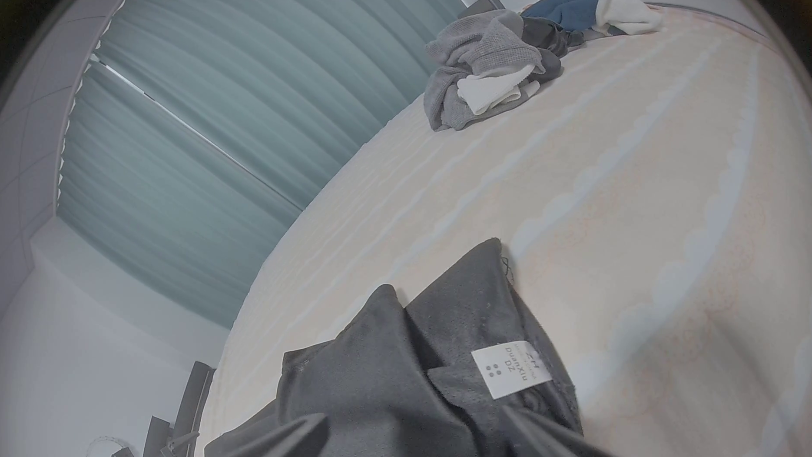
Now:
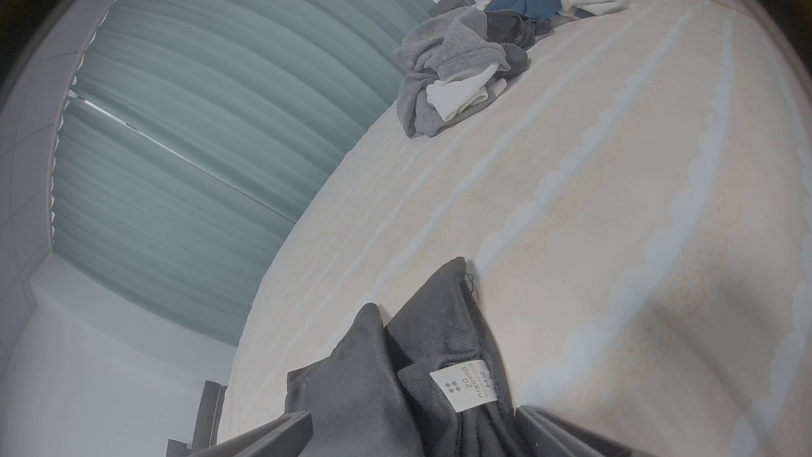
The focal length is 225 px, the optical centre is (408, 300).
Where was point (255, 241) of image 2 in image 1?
[260, 225]
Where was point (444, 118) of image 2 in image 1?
[474, 112]
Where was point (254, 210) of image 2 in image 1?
[263, 193]
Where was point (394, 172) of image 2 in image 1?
[416, 161]
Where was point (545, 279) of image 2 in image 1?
[587, 267]
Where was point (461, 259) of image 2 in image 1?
[496, 241]
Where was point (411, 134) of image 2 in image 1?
[436, 127]
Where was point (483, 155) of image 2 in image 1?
[516, 148]
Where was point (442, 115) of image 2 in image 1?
[472, 108]
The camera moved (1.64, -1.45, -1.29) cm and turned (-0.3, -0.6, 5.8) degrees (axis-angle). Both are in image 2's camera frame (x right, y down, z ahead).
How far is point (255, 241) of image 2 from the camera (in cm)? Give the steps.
Match in image 1: (260, 225)
Lens distortion: too large to triangulate
Depth: about 143.9 cm
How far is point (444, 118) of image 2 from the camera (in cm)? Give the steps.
Match in image 1: (474, 112)
Lens distortion: too large to triangulate
Depth: about 23.9 cm
